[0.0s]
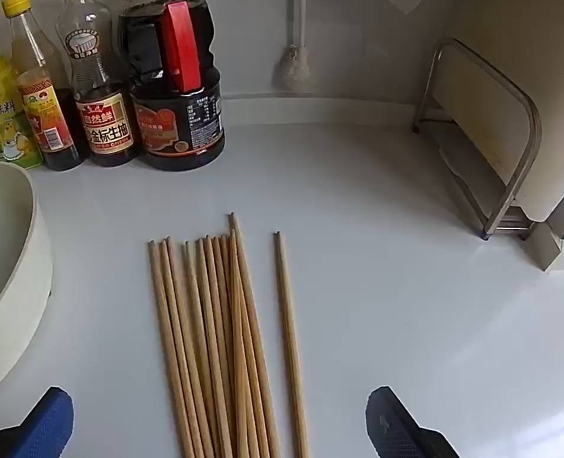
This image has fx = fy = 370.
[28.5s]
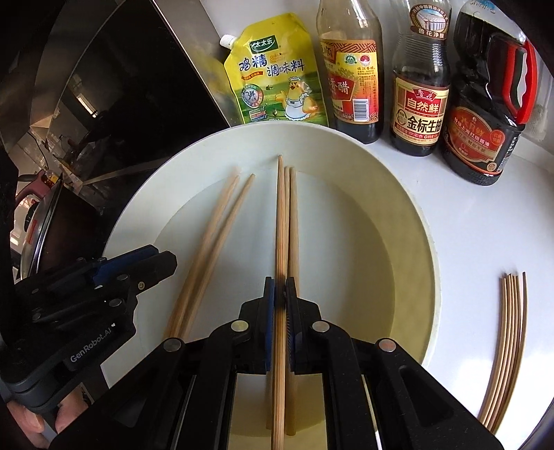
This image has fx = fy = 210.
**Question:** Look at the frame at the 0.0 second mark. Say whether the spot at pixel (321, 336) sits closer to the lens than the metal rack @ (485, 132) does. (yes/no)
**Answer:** yes

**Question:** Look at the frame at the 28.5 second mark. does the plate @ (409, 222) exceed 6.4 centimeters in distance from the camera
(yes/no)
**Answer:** yes

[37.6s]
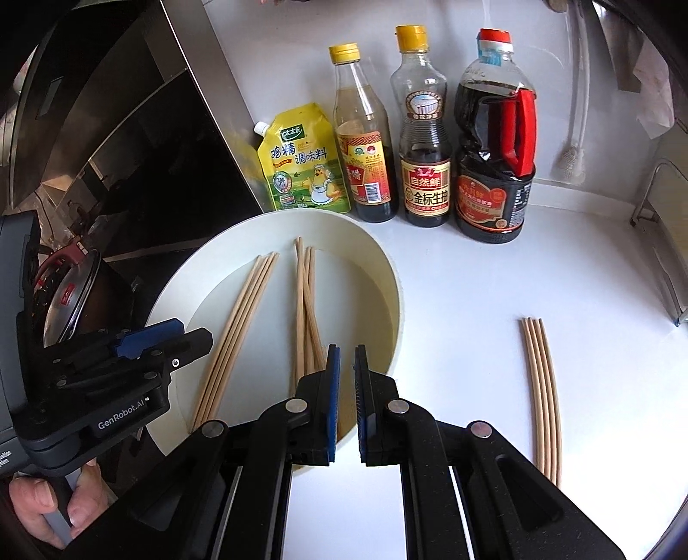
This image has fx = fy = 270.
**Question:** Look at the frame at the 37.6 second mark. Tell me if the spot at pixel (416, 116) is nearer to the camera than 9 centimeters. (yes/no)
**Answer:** no

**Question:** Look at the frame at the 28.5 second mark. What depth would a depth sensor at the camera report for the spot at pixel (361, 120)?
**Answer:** 20.1 centimeters from the camera.

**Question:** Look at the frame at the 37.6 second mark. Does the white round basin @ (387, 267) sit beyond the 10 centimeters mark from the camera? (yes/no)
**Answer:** yes

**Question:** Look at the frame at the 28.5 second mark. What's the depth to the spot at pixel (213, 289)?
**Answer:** About 18.1 centimeters.

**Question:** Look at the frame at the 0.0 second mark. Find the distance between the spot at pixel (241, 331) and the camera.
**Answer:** Around 27.7 centimeters.

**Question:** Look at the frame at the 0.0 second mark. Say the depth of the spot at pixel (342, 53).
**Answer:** Roughly 44.1 centimeters.

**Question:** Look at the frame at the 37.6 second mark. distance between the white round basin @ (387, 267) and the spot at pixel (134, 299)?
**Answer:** Close to 38.3 centimeters.

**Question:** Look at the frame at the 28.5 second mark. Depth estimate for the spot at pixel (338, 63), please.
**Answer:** Roughly 15.0 centimeters from the viewpoint.

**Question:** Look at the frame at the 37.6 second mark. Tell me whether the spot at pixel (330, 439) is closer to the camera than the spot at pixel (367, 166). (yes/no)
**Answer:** yes

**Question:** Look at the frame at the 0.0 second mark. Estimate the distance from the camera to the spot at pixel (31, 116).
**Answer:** The depth is 34.8 centimeters.

